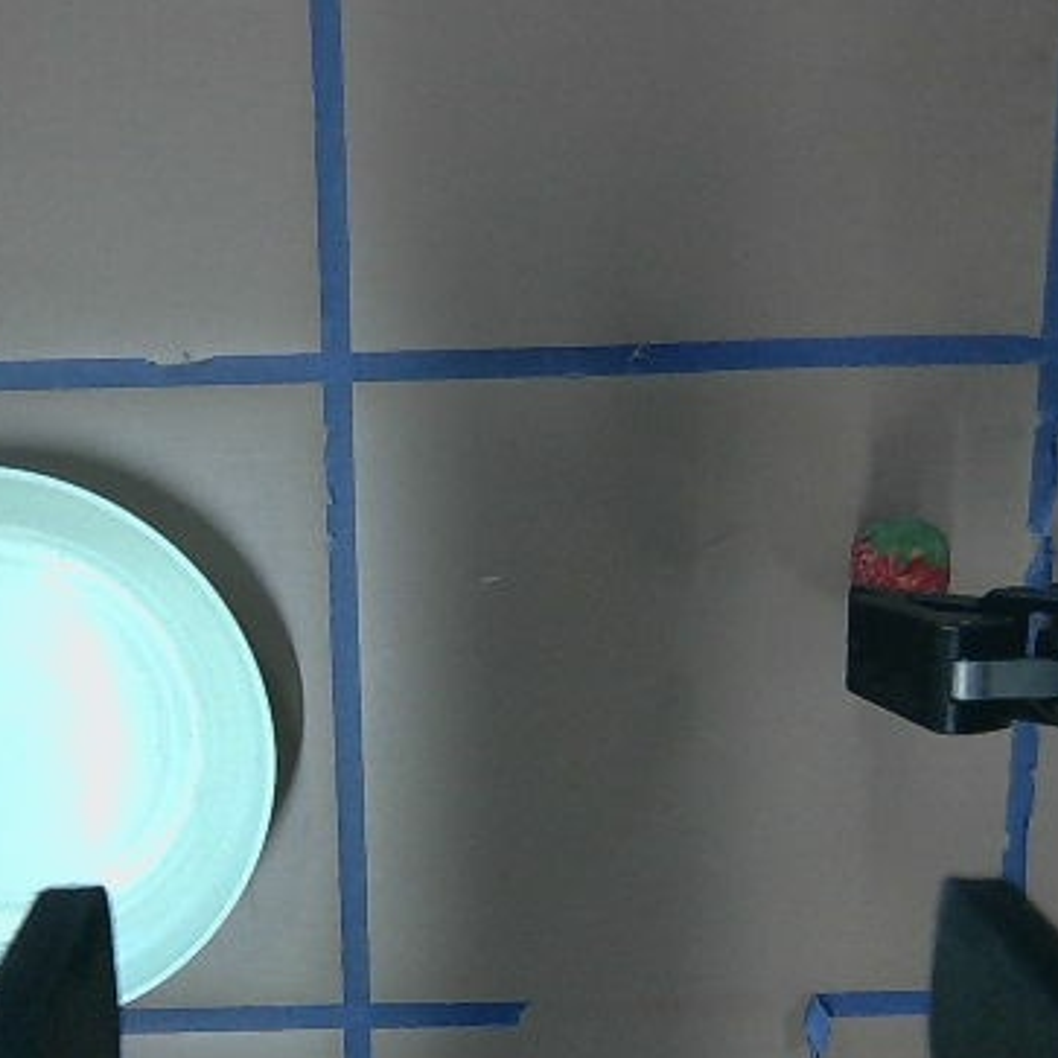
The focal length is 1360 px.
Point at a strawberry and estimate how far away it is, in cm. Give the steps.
Position in the image: (902, 555)
Edges: (852, 556), (948, 556)
Size in the image = 948 - 852 = 96 px
Real size ≈ 3.0 cm
Depth = focal length * real size / size in the image = 1360 * 3.0 / 96 = 42.5 cm
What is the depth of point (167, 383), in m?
0.454
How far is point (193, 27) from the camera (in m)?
0.430
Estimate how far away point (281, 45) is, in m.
0.431
